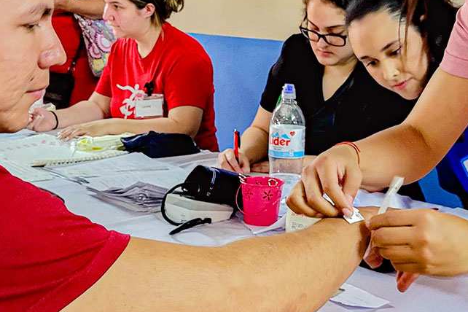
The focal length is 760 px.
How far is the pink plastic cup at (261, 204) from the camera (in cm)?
160.2
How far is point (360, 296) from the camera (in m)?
1.250
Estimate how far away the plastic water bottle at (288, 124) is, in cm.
208.6
